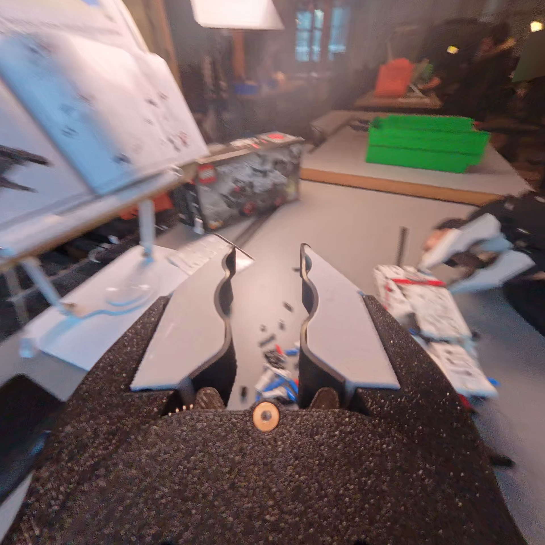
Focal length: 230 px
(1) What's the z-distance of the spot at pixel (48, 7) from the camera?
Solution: In this image, the depth of the spot at pixel (48, 7) is roughly 21.3 centimetres.
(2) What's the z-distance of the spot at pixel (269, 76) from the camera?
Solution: In this image, the depth of the spot at pixel (269, 76) is roughly 56.4 centimetres.
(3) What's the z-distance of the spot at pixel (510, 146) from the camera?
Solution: In this image, the depth of the spot at pixel (510, 146) is roughly 216.5 centimetres.
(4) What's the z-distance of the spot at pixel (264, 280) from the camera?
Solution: In this image, the depth of the spot at pixel (264, 280) is roughly 37.7 centimetres.
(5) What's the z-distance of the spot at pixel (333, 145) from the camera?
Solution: In this image, the depth of the spot at pixel (333, 145) is roughly 86.2 centimetres.
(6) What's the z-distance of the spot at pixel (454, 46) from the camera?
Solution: In this image, the depth of the spot at pixel (454, 46) is roughly 289.3 centimetres.
